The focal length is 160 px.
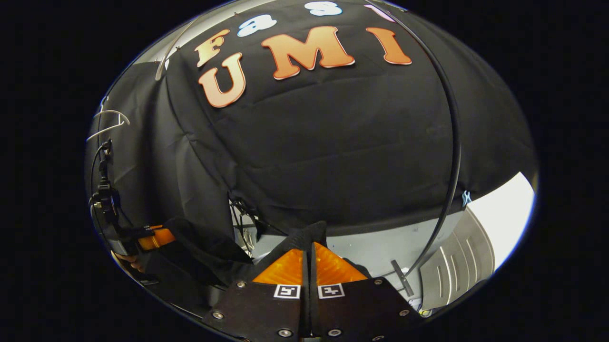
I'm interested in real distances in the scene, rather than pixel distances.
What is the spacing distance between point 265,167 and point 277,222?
558mm

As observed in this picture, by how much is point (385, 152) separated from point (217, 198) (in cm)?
106.4

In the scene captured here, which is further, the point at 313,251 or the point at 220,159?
the point at 220,159

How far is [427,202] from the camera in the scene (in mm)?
854

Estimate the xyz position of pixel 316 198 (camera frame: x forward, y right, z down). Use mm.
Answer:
(950, 64, 168)

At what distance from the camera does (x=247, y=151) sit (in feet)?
2.68

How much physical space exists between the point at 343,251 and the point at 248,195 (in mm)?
846

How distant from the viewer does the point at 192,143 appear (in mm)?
751

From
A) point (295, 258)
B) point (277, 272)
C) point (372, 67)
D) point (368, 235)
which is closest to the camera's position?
point (277, 272)

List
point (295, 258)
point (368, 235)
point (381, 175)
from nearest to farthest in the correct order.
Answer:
point (295, 258) → point (381, 175) → point (368, 235)

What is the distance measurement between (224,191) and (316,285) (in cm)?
101.5

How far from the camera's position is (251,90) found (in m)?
0.61

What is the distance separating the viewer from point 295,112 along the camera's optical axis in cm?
66.0

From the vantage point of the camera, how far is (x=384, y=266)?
0.76 metres

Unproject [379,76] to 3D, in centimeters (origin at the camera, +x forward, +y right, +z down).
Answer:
(48.9, 33.7, -51.2)

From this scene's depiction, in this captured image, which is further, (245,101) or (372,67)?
(245,101)

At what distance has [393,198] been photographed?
2.858 ft

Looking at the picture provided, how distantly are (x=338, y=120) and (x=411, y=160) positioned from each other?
19.18 inches

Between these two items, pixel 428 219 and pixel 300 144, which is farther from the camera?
pixel 428 219

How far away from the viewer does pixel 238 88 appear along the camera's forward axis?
1.948ft

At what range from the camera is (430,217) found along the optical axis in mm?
881

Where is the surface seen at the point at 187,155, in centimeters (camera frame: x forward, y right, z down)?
(72.8, -73.9, -14.1)

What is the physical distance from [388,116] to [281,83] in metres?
0.53
